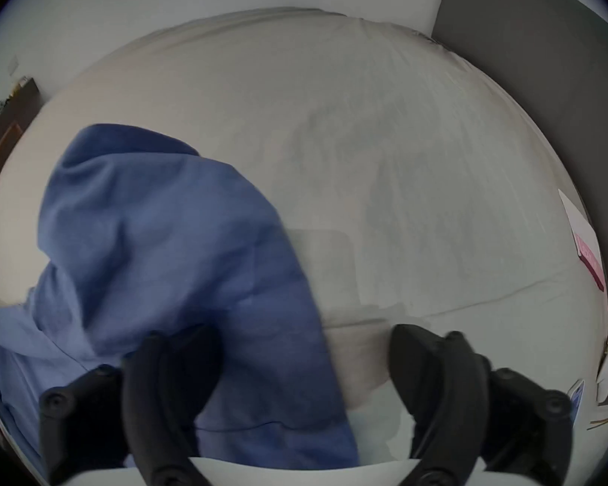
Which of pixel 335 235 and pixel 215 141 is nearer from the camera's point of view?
pixel 335 235

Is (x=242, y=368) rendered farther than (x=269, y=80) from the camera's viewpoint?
No

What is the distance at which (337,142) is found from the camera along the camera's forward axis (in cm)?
16.5

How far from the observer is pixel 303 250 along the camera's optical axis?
129 mm

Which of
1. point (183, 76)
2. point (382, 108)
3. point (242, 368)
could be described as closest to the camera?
point (242, 368)

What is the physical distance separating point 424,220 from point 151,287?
18.0cm

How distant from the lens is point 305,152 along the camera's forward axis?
0.519 feet

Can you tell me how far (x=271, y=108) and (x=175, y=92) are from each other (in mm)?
154

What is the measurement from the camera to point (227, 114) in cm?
17.6

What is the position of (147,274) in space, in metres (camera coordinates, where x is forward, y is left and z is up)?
(0.094, 0.084, -0.018)

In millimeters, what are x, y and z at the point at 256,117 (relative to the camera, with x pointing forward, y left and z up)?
(174, 46, 118)

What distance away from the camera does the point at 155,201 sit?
0.338 feet

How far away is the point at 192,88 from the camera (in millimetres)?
200

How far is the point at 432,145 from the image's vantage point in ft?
0.579

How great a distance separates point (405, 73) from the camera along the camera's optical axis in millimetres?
252

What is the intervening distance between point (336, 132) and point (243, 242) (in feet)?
0.426

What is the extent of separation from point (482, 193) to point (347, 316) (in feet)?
0.599

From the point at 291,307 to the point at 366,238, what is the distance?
6.4 centimetres

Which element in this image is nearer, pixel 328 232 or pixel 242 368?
pixel 242 368

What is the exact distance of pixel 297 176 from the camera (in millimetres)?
149

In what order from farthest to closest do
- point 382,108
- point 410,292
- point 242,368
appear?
1. point 382,108
2. point 410,292
3. point 242,368

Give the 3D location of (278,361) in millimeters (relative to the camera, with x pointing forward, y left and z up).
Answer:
(98, 13, -61)

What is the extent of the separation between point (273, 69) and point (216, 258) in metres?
0.265
